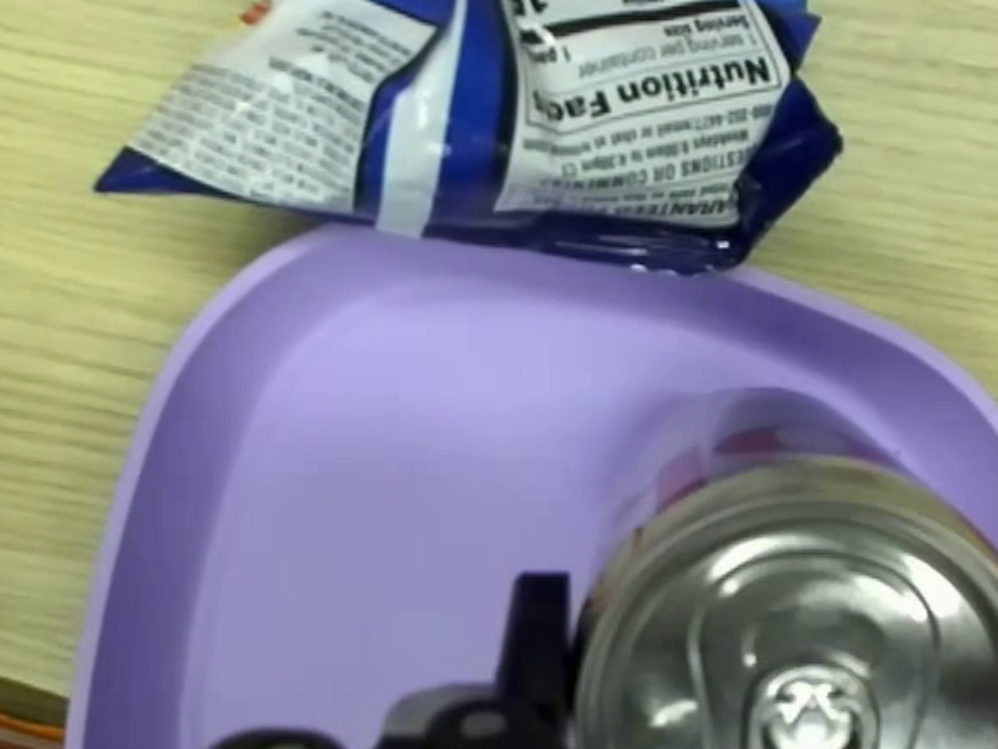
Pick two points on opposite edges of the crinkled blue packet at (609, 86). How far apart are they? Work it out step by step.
Actual size ≈ 9.6 cm
Edge pixels: (235, 34), (823, 117)
Apparent size = √((823 − 235)² + (117 − 34)²) = 594 px
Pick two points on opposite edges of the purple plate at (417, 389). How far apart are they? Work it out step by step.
Actual size ≈ 15.8 cm
Edge pixels: (90, 602), (885, 323)
Apparent size = √((885 − 90)² + (602 − 323)²) = 843 px
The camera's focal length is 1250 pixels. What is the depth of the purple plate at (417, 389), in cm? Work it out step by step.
Distance from the camera = focal length × actual size ÷ apparent size = 1250 × 15.8 ÷ 843 = 23.4 cm
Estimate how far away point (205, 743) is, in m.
0.27
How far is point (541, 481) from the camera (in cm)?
26.1
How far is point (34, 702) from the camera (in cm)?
27.3
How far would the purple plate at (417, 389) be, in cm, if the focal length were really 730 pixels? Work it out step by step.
Distance from the camera = focal length × actual size ÷ apparent size = 730 × 15.8 ÷ 843 = 13.7 cm
